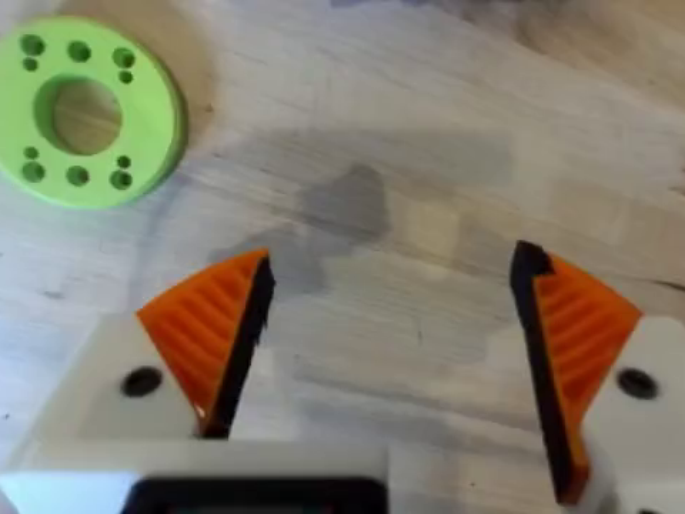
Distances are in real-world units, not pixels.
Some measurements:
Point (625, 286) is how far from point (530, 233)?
3.1 inches
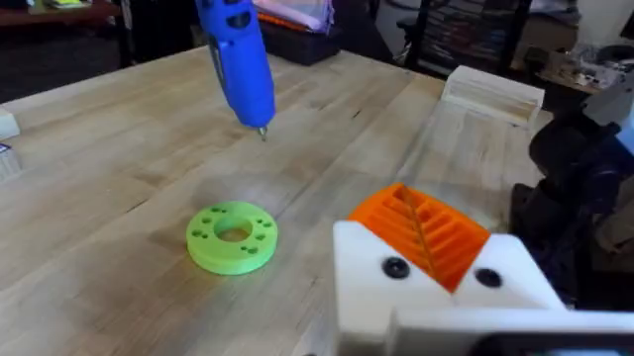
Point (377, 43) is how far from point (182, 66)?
49.2 inches
